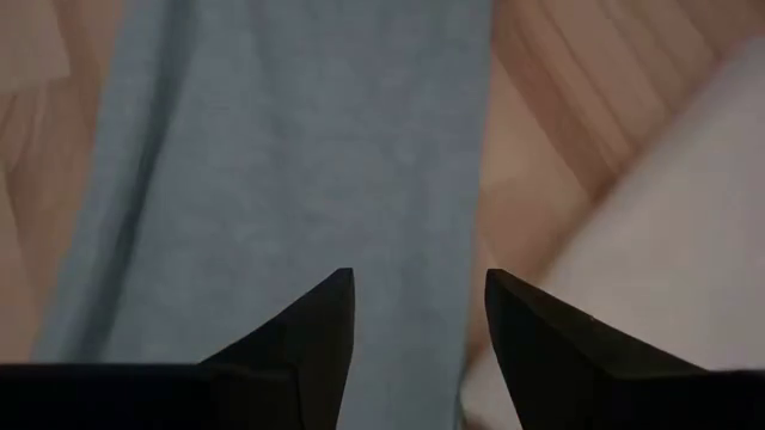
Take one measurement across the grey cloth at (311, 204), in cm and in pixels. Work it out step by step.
Actual size ≈ 21.3 cm
Edge pixels: (89, 185), (472, 219)
Size in pixels = sqrt((472 - 89)^2 + (219 - 185)^2) = 385 px
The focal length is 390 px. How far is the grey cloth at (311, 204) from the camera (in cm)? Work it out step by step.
Distance from the camera = focal length * actual size / size in pixels = 390 * 21.3 / 385 = 21.6 cm
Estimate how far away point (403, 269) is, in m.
0.200
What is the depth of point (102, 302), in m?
0.194
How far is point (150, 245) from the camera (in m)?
0.204
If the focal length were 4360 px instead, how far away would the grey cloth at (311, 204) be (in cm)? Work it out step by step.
Distance from the camera = focal length * actual size / size in pixels = 4360 * 21.3 / 385 = 241.2 cm
